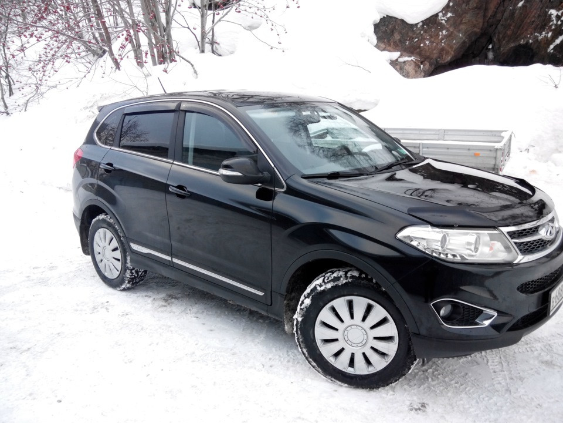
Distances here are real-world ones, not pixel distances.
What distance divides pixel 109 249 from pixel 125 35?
9557 millimetres

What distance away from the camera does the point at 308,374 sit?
10.7 feet

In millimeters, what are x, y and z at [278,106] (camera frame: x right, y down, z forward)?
(-20, -811, 3848)

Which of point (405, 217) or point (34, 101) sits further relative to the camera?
point (34, 101)

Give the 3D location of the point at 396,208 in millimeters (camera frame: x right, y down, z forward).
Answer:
(642, -18, 2799)

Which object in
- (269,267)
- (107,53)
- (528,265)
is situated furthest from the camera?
(107,53)

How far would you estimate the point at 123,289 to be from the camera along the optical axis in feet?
15.2

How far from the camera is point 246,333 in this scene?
3.80 meters

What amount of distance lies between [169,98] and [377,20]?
1017cm

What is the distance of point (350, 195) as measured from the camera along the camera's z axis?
2963 millimetres

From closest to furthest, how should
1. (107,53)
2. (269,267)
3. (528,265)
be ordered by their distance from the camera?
(528,265) → (269,267) → (107,53)

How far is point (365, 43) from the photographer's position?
12047mm

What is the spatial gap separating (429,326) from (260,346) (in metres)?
1.37

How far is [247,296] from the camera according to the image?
350 centimetres

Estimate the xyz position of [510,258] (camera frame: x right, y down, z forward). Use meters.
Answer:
(1.22, 0.25, 2.66)

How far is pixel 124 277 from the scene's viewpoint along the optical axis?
14.8 feet

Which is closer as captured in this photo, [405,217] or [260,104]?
[405,217]

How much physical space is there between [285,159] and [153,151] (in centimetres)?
137

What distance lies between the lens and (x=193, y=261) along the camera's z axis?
149 inches

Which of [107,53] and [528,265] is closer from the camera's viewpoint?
[528,265]

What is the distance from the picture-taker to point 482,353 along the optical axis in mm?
3420

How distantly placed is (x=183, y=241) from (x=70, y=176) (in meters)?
6.25

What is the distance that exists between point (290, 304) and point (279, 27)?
11080mm
